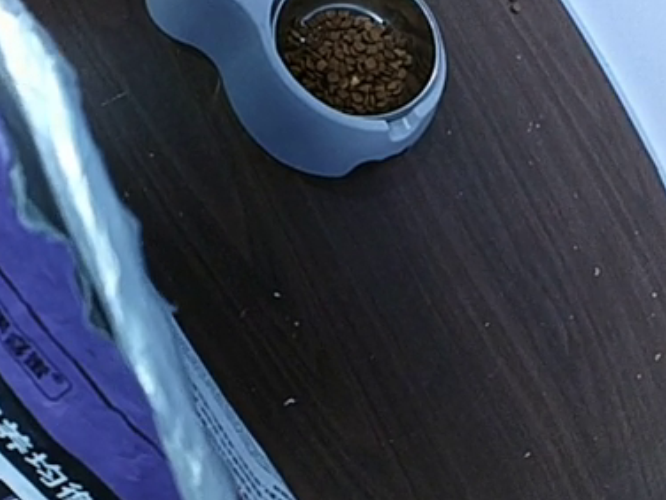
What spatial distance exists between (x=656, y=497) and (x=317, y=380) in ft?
1.20

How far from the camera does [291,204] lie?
391 mm

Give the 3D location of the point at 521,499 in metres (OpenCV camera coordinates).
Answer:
(0.145, 0.188, 0.416)

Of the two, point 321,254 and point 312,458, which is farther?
point 321,254

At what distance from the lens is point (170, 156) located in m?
0.36

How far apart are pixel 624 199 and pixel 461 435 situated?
0.947 ft

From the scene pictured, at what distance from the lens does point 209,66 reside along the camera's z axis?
0.39 m

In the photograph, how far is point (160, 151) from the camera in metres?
0.36

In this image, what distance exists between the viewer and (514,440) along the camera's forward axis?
423mm

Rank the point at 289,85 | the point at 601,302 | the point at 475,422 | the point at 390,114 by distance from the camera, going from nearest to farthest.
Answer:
the point at 289,85 → the point at 390,114 → the point at 475,422 → the point at 601,302

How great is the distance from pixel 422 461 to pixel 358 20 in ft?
1.02

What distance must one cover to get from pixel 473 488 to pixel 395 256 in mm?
177

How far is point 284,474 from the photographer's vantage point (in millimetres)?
351

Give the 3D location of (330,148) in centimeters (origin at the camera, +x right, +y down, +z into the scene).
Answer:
(-0.1, -6.5, 37.9)

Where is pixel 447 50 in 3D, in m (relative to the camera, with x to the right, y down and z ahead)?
(0.096, -0.165, 0.477)

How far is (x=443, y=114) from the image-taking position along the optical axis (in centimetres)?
45.9

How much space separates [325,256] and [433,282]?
0.274 feet

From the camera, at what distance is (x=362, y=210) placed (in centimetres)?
41.1

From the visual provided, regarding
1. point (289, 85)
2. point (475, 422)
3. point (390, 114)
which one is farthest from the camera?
point (475, 422)

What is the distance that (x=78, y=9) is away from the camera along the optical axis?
0.36 meters

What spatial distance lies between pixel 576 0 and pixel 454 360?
42.0cm

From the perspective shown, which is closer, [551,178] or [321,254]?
[321,254]

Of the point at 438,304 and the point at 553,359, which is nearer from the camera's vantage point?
the point at 438,304
